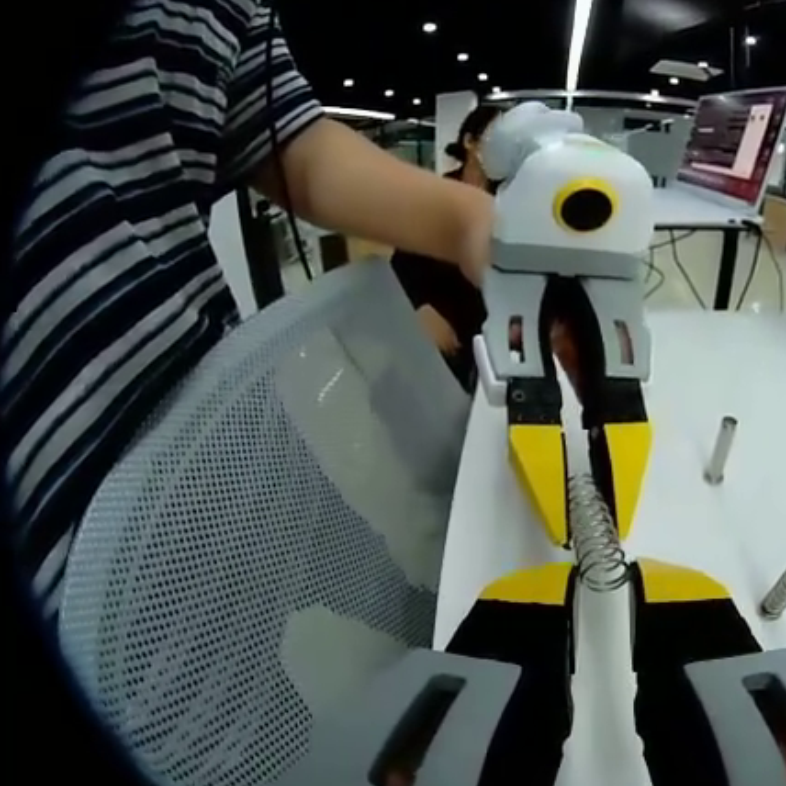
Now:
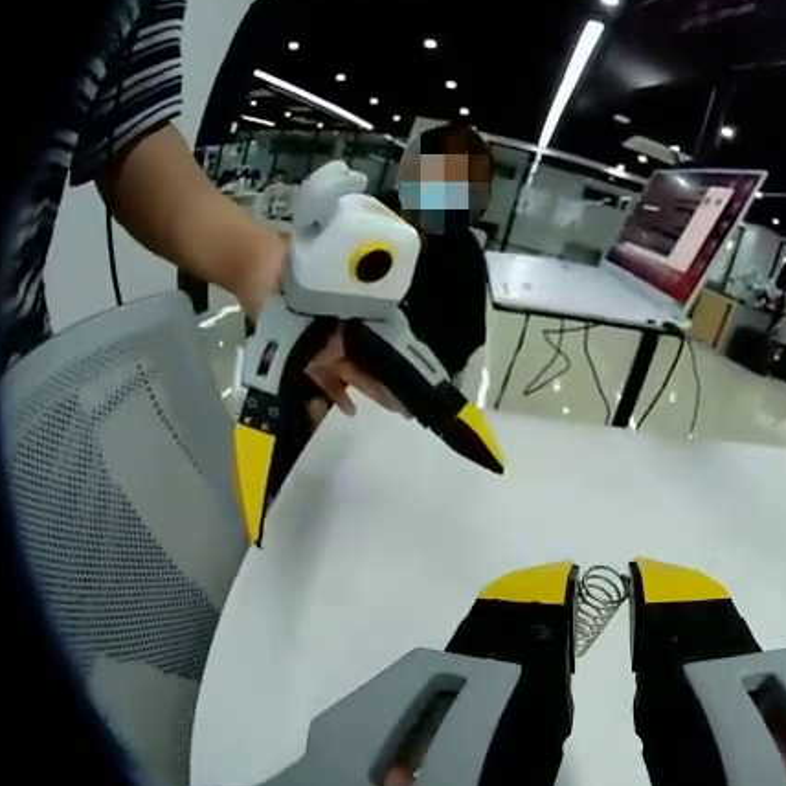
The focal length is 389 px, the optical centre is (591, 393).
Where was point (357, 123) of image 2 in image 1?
[379, 118]
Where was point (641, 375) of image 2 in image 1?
[730, 270]
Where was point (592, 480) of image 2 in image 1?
[713, 347]
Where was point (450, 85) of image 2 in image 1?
[462, 57]
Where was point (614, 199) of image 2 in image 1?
[656, 124]
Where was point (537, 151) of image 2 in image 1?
[567, 95]
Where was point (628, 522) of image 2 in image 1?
[748, 371]
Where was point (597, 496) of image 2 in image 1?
[720, 357]
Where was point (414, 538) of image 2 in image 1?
hidden
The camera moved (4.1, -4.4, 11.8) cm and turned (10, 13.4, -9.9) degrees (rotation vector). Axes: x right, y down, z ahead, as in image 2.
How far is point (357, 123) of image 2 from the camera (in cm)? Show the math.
Same point in image 1: (379, 118)
Lens distortion: too large to triangulate
Depth by eye ≈ 355.6 cm
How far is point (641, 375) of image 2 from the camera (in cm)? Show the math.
Same point in image 1: (730, 270)
Lens distortion: too large to triangulate
Depth by eye ≈ 80.7 cm
